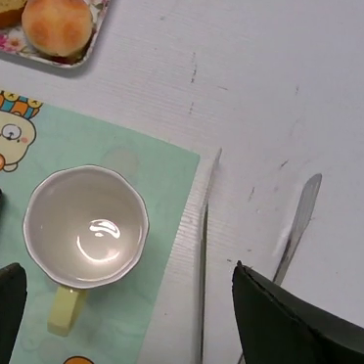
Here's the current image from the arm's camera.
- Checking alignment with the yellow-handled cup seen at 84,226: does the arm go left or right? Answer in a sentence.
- Measured against the claw, the yellow-handled cup seen at 84,226 lies left.
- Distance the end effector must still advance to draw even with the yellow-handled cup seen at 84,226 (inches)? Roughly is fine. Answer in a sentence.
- Along the gripper's pointing direction, the yellow-handled cup seen at 84,226 lies ahead of the fingertips by 3 in.
